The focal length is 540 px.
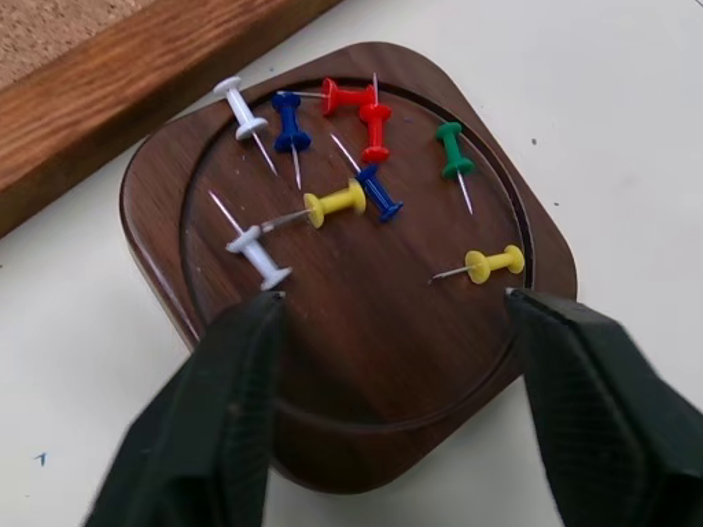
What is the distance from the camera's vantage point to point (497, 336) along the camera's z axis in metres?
0.128

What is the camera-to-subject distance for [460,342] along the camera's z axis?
0.409 feet

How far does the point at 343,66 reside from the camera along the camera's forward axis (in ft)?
0.451

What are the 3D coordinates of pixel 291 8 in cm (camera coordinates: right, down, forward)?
(-1.5, -6.6, 13.8)

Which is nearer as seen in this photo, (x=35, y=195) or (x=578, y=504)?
(x=578, y=504)

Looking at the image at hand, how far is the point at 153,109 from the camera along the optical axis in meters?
0.122

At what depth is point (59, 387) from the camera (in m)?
0.107

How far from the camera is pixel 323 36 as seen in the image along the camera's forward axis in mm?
154

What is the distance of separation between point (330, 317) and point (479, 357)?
3.6 cm

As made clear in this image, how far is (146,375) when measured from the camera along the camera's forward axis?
11.3 cm

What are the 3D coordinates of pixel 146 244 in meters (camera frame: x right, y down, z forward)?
(-0.042, -0.004, 0.110)

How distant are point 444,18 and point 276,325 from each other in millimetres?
118

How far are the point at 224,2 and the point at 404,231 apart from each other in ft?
0.231

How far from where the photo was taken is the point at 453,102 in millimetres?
145

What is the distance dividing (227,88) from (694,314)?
0.148 m

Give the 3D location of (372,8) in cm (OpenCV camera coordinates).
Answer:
(0.6, -7.7, 16.2)

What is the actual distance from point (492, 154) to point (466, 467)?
0.079 meters

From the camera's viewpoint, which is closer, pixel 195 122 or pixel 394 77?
pixel 195 122

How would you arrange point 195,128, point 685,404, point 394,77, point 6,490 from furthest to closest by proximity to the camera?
point 394,77 > point 195,128 > point 6,490 > point 685,404

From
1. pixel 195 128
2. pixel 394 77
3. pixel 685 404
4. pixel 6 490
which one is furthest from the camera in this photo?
pixel 394 77

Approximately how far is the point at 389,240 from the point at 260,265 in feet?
0.104

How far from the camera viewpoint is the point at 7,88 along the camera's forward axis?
0.108 metres

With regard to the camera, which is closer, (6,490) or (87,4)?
(6,490)
